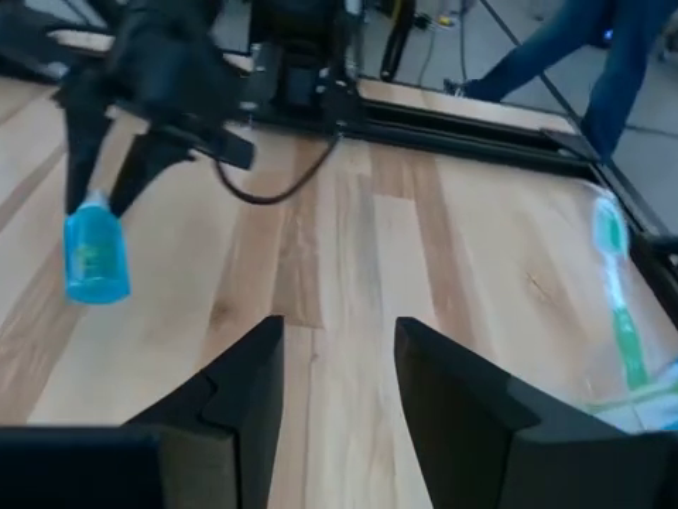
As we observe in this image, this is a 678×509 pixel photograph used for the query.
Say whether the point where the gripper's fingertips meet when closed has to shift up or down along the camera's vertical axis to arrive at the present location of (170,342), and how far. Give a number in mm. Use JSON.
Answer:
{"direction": "down", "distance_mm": 42}

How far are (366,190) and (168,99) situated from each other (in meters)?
0.265

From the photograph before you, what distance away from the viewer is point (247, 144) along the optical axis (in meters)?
0.340

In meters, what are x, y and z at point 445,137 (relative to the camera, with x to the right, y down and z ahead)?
(0.129, -0.142, 0.572)

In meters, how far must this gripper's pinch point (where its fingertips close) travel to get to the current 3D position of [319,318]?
0.243

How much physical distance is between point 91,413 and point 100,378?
2.4 centimetres

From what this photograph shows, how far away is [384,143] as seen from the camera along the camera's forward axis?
0.561m

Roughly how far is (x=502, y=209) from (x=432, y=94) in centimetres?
25.5

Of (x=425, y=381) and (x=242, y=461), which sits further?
(x=425, y=381)

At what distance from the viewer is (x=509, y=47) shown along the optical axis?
374.8cm

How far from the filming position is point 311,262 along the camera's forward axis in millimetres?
391

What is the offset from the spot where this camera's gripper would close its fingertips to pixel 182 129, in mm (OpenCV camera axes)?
(-101, -99, 177)

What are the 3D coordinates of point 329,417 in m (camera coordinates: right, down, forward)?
(-0.006, 0.105, 0.295)

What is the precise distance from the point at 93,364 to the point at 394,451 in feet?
0.656

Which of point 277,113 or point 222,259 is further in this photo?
point 277,113

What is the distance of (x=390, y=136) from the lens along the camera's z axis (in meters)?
0.558

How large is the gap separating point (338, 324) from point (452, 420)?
0.906 feet

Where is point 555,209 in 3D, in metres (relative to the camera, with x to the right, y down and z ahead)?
(0.242, -0.050, 0.536)

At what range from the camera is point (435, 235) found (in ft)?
1.494

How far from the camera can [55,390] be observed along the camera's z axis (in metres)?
0.263

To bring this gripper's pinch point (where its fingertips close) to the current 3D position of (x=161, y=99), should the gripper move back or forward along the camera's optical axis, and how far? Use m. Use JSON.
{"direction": "forward", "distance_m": 0.143}

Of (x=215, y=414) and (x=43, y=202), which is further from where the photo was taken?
(x=43, y=202)

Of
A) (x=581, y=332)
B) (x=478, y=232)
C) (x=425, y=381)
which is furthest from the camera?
(x=478, y=232)

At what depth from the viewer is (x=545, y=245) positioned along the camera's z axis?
1.585ft

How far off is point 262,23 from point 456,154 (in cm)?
27.3

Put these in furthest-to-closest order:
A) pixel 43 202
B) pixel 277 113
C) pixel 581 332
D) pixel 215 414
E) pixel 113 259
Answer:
pixel 277 113
pixel 581 332
pixel 43 202
pixel 113 259
pixel 215 414

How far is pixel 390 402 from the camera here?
0.313m
